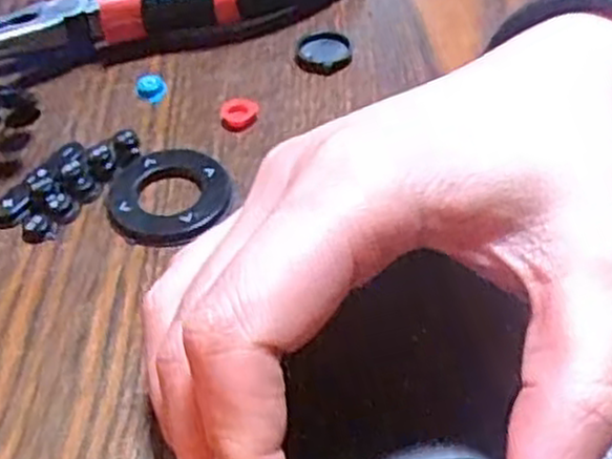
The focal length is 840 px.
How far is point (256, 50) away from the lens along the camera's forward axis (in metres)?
0.278

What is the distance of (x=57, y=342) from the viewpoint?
0.202 meters

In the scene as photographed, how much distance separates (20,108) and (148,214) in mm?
67

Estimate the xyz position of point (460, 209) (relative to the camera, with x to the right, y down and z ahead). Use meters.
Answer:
(0.028, -0.004, 0.151)

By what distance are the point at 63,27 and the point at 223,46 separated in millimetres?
51

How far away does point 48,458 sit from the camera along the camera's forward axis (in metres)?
0.181

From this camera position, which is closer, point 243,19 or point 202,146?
point 202,146

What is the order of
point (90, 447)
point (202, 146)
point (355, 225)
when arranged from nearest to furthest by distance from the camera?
point (355, 225)
point (90, 447)
point (202, 146)

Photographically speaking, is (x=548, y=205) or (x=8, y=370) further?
(x=8, y=370)

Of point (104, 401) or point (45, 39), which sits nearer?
point (104, 401)

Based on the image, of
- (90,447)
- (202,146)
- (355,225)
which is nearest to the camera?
(355,225)

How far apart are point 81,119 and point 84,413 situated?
0.104 m

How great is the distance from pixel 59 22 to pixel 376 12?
0.105 metres

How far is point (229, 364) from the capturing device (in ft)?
0.447

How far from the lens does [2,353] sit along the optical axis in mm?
201

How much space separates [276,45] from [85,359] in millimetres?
128

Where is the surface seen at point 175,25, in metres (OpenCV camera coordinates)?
(-0.043, -0.067, 0.276)

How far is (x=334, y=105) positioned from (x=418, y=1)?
0.209 feet

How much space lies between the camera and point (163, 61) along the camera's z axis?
0.899 feet

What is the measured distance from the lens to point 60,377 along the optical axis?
195 millimetres

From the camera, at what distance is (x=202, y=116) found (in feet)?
0.840

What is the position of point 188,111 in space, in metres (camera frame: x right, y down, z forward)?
(-0.036, -0.036, 0.258)

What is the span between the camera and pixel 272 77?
266mm
